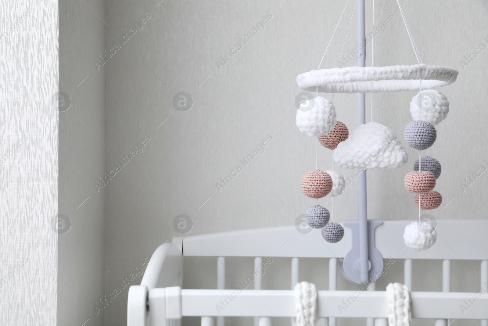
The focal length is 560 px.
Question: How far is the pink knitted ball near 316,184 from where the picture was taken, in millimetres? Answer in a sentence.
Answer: The distance between the lens and the pink knitted ball near 316,184 is 832 mm.

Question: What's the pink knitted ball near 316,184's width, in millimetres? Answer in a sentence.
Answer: The pink knitted ball near 316,184 measures 48 mm across.

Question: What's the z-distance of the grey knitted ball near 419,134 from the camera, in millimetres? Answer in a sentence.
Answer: The grey knitted ball near 419,134 has a depth from the camera of 801 mm.

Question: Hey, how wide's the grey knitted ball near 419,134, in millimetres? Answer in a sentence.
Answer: A grasp on the grey knitted ball near 419,134 requires a jaw opening of about 49 mm.

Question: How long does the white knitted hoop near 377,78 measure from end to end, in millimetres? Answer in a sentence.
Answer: From one end to the other, the white knitted hoop near 377,78 is roughly 234 mm.

